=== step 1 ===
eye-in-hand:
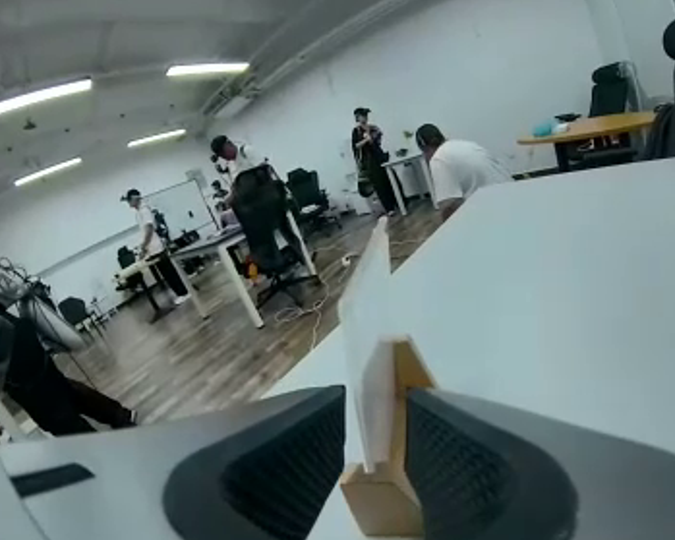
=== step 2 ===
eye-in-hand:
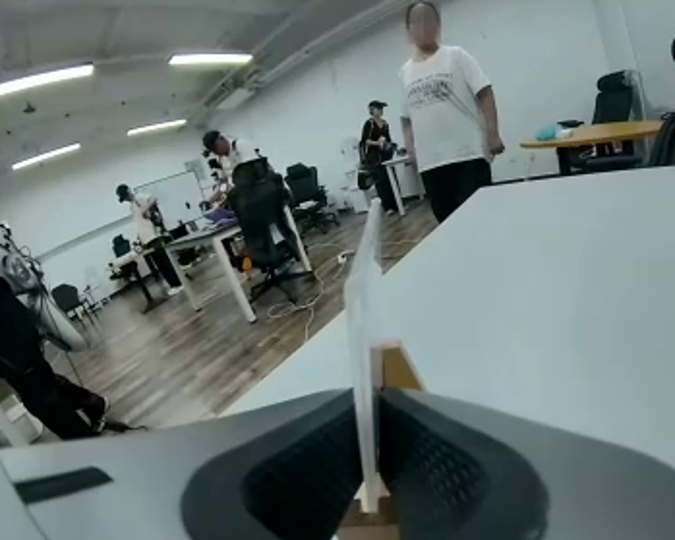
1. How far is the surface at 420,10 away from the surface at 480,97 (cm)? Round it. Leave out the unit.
59
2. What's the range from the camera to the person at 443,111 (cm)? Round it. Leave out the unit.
135
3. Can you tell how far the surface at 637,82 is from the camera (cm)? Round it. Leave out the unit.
141
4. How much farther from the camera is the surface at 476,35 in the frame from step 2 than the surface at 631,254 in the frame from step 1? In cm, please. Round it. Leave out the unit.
263
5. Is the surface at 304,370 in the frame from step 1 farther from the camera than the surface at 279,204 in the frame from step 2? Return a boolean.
false
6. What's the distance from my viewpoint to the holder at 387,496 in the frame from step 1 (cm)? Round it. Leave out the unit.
11
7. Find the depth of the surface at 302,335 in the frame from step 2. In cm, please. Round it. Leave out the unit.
202
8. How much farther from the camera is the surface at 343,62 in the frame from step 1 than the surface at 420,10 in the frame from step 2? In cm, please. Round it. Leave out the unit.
302
